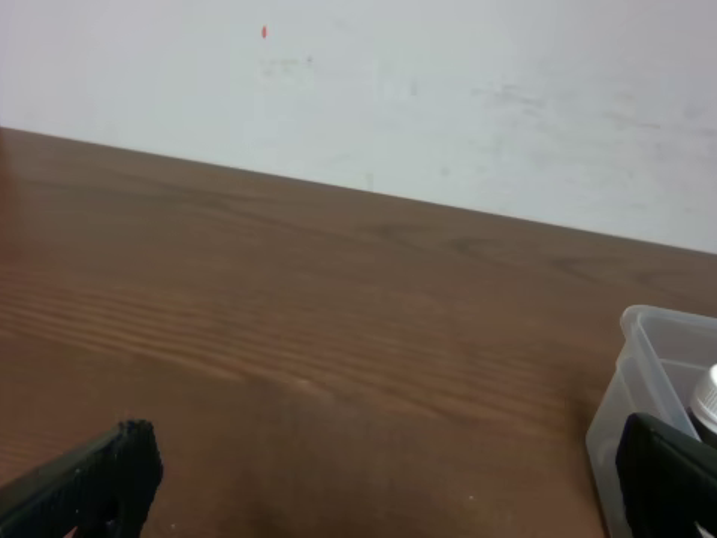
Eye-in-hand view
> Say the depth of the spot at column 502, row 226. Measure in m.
Depth: 0.584 metres.
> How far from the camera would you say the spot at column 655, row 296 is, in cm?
48.4 centimetres, roughly.
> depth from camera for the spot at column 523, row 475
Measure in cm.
28.7 centimetres.
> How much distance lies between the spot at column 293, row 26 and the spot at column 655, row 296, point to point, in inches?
They're about 19.0 inches apart.
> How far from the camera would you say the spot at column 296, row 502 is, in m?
The camera is 0.258 metres from the spot at column 296, row 502.
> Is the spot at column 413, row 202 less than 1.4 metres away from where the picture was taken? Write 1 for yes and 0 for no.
1
